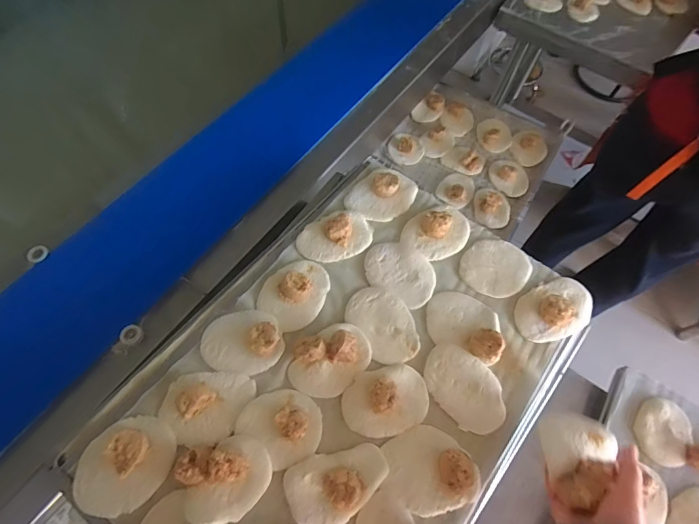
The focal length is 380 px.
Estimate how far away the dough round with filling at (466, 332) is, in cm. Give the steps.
Edge pixels: (425, 309), (505, 343)
Real size ≈ 11.5 cm
Size in the image = √((505 - 425)² + (343 - 309)²) = 87 px
Depth = focal length × real size / size in the image = 380 × 11.5 / 87 = 50.2 cm
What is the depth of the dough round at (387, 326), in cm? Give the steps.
Edge pixels: (357, 290), (410, 360)
Real size ≈ 11.8 cm
Size in the image = √((410 - 357)² + (360 - 290)²) = 88 px
Depth = focal length × real size / size in the image = 380 × 11.8 / 88 = 51.0 cm
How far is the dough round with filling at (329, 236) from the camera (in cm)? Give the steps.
Edge pixels: (299, 254), (368, 223)
Real size ≈ 11.1 cm
Size in the image = √((368 - 299)² + (254 - 223)²) = 76 px
Depth = focal length × real size / size in the image = 380 × 11.1 / 76 = 55.5 cm
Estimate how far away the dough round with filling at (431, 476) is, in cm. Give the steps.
Edge pixels: (380, 486), (480, 486)
Real size ≈ 11.3 cm
Size in the image = 480 - 380 = 100 px
Depth = focal length × real size / size in the image = 380 × 11.3 / 100 = 42.9 cm
